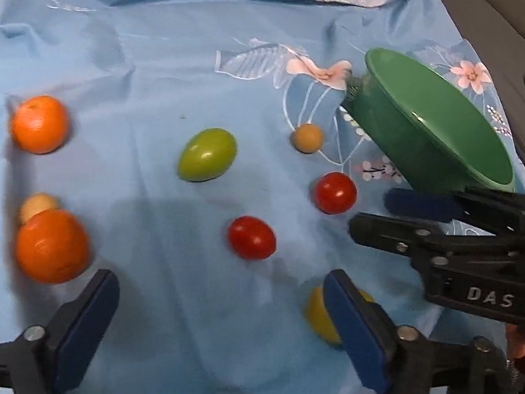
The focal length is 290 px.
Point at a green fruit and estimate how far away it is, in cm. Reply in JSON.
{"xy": [209, 153], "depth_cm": 19.3}
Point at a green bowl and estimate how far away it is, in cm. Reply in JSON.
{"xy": [419, 144], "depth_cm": 18.7}
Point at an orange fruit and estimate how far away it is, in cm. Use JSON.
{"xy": [53, 243], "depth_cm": 12.6}
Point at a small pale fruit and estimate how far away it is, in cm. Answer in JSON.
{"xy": [39, 202], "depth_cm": 14.9}
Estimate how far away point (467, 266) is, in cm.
8.1
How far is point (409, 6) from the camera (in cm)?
51.9
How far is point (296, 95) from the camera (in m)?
0.270
